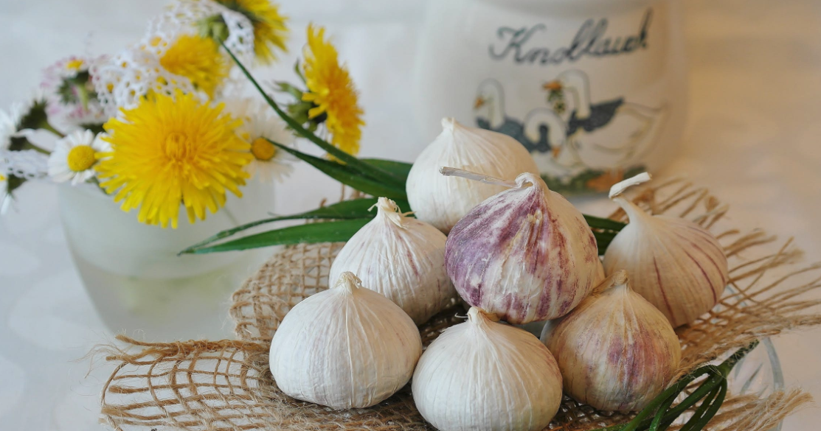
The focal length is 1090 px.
Prompt: Okay, and how long is the white daisy flower @ column 260, row 137? Give it in metres.
Response: About 0.028 m

Prompt: Quick one: is the garlic bulb @ column 523, row 253 under 0.07 m wide? Write 1 for yes and 0 for no.
Response: 1

Prompt: The frosted glass vase @ column 155, row 264 and the yellow dandelion flower @ column 173, row 159: distance? Give it in metres.
Response: About 0.065 m

Prompt: Would the frosted glass vase go between two walls 0.04 m apart? Write 1 for yes and 0 for no.
Response: 0

Prompt: how wide the yellow dandelion flower @ column 173, row 159 is? Give it in metres.
Response: About 0.044 m

Prompt: Please tell me the depth of the white daisy flower @ column 260, row 137 as seen from the camera. Give it in metres.
Response: About 0.342 m

Prompt: From the camera, how far is the green stem @ column 312, row 135? Give it in metres.
Response: About 0.327 m

